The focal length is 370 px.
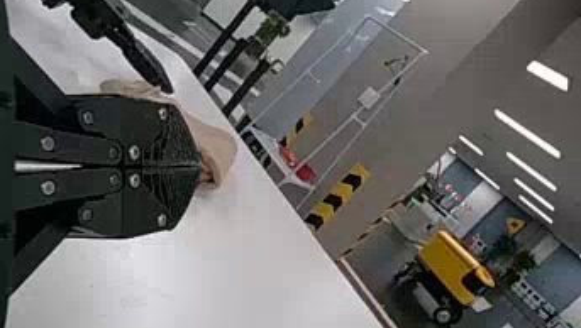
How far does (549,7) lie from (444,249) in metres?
2.554

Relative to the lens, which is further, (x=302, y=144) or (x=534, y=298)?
(x=534, y=298)

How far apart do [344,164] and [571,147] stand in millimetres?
4311

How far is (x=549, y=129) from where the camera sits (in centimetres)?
491.9

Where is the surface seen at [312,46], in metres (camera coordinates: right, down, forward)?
(0.180, -0.939, 2.925)

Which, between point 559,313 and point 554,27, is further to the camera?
point 559,313

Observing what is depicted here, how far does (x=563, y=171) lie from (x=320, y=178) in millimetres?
5713

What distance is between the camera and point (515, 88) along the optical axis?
184.17 inches

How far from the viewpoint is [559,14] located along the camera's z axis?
2.381 metres

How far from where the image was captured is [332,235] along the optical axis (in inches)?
108.48

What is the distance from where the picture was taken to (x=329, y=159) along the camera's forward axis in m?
2.528

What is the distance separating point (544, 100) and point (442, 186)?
805.2 centimetres

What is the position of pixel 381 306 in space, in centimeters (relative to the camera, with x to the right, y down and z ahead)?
(78.3, 122.3, 307.5)

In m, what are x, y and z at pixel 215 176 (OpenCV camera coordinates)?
(-0.098, 0.017, 0.500)

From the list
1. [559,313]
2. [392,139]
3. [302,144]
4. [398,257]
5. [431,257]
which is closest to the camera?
[392,139]

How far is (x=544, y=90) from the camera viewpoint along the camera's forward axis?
4.061 m

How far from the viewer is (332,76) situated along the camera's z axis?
2732mm

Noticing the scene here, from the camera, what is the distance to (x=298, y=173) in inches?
94.55

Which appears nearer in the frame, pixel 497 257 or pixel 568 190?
pixel 568 190

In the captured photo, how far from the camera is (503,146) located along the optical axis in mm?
7665

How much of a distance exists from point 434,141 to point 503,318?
6551mm

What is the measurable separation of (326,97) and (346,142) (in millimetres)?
452

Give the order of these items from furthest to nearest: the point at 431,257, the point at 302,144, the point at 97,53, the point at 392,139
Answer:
the point at 431,257 → the point at 302,144 → the point at 392,139 → the point at 97,53
